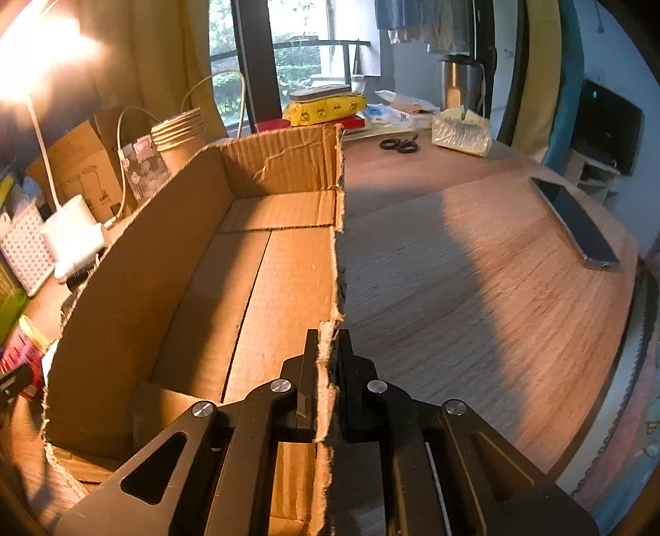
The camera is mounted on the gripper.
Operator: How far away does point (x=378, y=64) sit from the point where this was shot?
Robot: 1.60 m
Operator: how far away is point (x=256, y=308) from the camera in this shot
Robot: 0.16 m
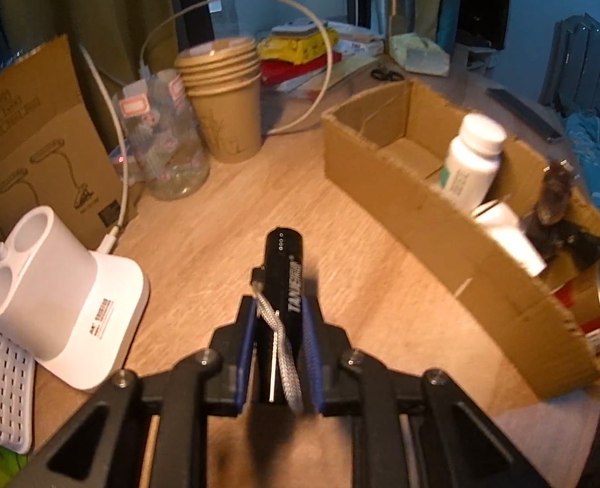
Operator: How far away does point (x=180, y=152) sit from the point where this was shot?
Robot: 0.20 m
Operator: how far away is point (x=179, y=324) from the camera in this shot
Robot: 0.16 m
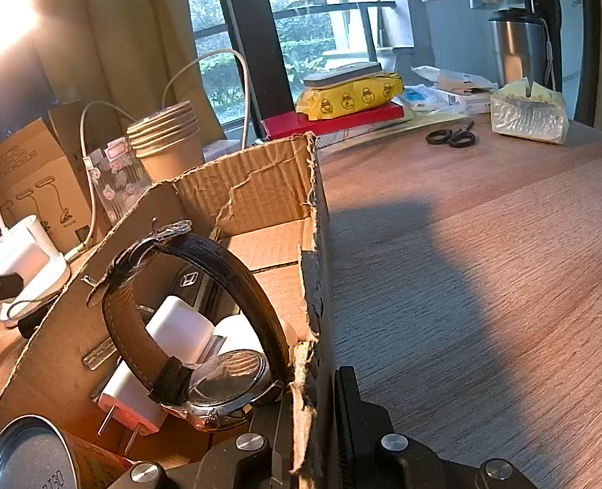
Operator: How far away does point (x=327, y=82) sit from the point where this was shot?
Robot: 0.39 m
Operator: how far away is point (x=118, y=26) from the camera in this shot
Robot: 0.36 m
